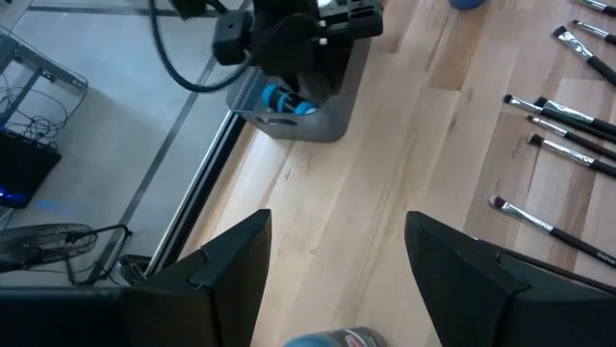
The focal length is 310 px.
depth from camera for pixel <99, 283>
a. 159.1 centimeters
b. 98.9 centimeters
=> a
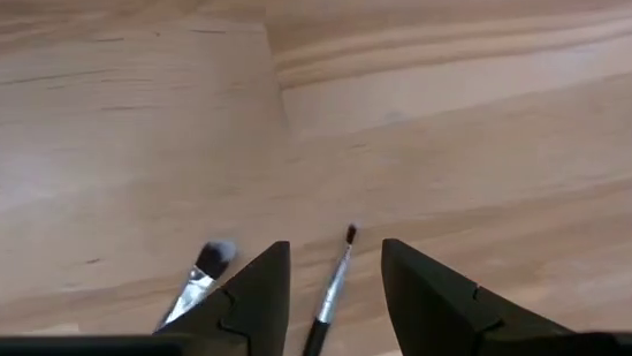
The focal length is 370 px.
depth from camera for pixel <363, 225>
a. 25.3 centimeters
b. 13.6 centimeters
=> b
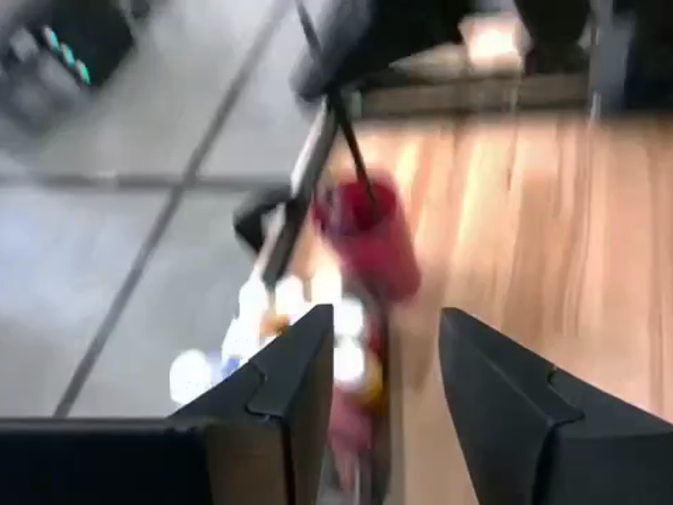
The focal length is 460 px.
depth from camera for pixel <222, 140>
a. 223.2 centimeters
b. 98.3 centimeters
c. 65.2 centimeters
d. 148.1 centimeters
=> a
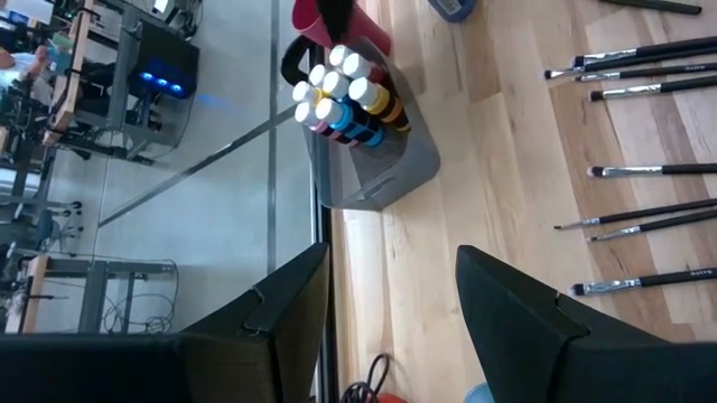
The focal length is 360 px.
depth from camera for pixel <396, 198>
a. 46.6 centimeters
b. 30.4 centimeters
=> a
